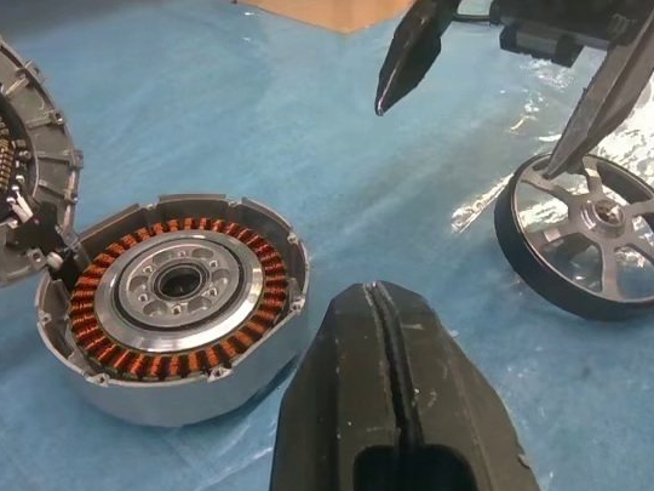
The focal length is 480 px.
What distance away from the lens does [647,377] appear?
0.581ft

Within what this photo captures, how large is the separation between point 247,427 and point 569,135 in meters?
0.163

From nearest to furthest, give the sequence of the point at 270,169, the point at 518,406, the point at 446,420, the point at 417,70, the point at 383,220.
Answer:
the point at 446,420 < the point at 518,406 < the point at 417,70 < the point at 383,220 < the point at 270,169

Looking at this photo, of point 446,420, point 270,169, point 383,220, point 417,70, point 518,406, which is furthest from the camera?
point 270,169

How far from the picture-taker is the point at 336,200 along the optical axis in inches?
10.04

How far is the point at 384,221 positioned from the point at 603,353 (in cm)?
11.2

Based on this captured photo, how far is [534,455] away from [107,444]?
0.455ft

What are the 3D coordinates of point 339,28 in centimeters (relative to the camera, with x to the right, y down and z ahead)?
(1.2, -20.2, 44.6)

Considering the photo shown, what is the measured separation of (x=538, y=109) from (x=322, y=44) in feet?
0.616

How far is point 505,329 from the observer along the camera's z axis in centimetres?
19.3

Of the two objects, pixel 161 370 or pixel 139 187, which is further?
pixel 139 187

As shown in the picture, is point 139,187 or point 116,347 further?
point 139,187

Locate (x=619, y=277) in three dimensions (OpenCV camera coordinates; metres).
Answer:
(0.132, 0.014, 0.214)

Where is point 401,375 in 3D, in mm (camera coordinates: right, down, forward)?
(11, 19, 68)

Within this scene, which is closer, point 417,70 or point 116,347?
point 116,347

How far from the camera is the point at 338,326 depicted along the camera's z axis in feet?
0.258

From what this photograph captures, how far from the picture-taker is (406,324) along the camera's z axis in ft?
0.261

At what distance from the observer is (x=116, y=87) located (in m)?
0.339

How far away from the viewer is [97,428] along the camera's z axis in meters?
0.155

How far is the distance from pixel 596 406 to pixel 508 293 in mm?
56

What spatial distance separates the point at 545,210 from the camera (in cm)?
23.5

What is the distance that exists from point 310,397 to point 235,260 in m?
0.120

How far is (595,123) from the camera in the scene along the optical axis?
18.2 cm
